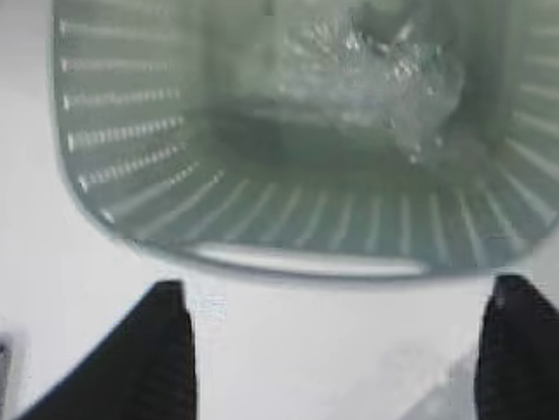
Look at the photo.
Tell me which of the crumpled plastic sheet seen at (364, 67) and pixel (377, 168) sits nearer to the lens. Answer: crumpled plastic sheet seen at (364, 67)
